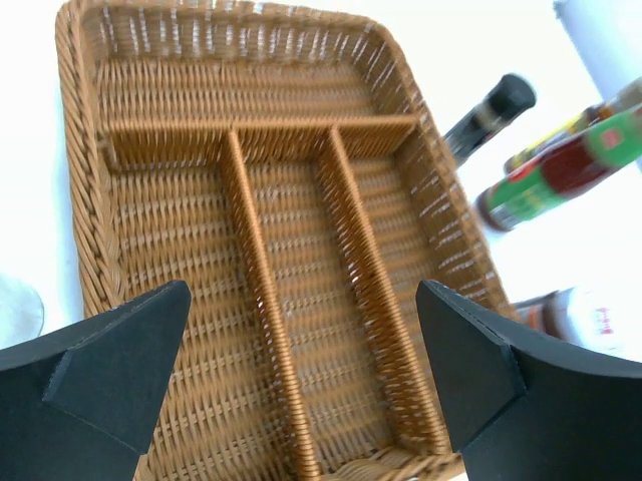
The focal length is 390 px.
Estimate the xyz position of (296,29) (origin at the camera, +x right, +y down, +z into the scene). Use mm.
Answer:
(-16, -204, 366)

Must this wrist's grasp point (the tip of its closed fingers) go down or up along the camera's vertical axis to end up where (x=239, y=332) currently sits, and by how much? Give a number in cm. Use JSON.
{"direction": "down", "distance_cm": 4.7}

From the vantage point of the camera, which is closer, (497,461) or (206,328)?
(497,461)

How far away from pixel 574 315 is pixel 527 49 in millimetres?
461

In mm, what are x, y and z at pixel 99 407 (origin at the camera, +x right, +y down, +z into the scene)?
(-50, 38, 91)

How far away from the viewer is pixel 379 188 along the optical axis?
1.242 feet

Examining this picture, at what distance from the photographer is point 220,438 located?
10.28 inches

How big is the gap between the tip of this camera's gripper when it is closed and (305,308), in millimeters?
167

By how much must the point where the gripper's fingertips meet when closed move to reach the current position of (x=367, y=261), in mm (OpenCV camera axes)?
(46, -5, 150)

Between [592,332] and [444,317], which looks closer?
[444,317]

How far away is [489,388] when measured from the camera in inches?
3.47

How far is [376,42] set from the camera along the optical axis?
1.273ft

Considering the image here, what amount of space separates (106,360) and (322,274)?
242mm

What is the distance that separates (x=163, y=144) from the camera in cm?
28.2

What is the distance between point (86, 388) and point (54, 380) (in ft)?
0.038

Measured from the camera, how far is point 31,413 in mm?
70

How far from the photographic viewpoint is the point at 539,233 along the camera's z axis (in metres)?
0.441

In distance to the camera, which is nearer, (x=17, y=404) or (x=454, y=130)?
(x=17, y=404)

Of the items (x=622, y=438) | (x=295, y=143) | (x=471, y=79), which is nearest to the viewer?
(x=622, y=438)

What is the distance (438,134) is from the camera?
35.3cm

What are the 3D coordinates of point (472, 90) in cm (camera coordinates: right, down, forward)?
(20.3, -19.8, 49.4)

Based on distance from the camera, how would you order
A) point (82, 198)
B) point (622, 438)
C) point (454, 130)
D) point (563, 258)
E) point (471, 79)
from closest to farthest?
point (622, 438) → point (82, 198) → point (454, 130) → point (563, 258) → point (471, 79)

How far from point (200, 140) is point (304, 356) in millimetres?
180

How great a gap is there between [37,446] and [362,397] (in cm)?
26.1

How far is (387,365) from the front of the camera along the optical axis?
29.5 cm

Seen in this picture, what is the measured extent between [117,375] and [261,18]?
0.341 m

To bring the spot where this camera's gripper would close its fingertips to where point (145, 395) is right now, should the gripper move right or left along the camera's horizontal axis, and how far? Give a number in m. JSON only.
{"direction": "left", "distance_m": 0.045}
